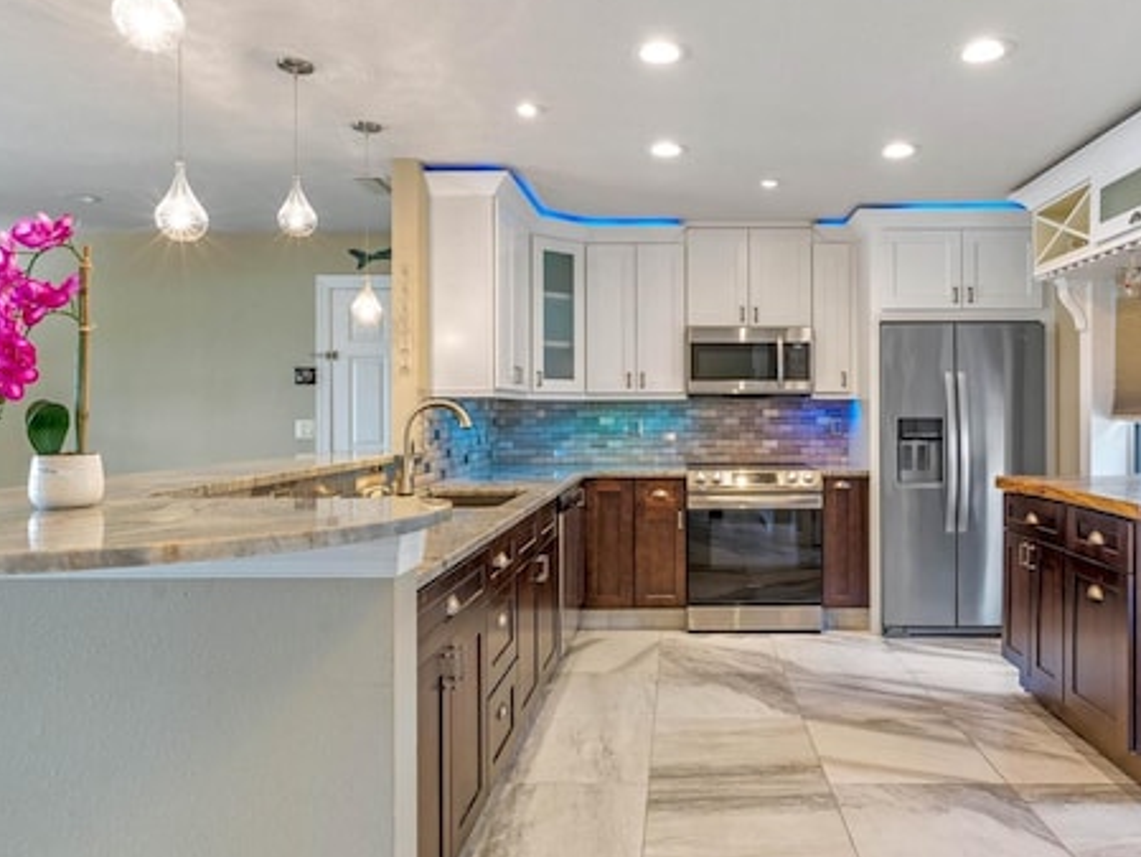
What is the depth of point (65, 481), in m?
1.399
